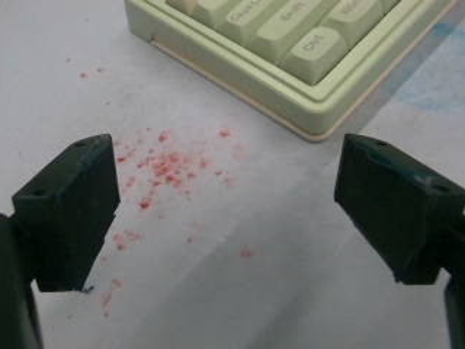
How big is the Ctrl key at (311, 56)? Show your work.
True size ≈ 2.2 cm
Edge pixels: (294, 75), (336, 32)
Size in pixels = √((336 − 294)² + (75 − 32)²) = 60 px
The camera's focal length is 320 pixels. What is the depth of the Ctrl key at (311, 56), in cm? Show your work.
Distance = focal length × true size ÷ size in pixels = 320 × 2.2 ÷ 60 = 11.7 cm
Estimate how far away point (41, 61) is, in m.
0.221
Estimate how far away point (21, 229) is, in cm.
7.3
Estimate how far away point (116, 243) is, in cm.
14.1
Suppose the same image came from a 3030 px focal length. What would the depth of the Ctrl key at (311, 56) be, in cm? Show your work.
Distance = focal length × true size ÷ size in pixels = 3030 × 2.2 ÷ 60 = 111.1 cm
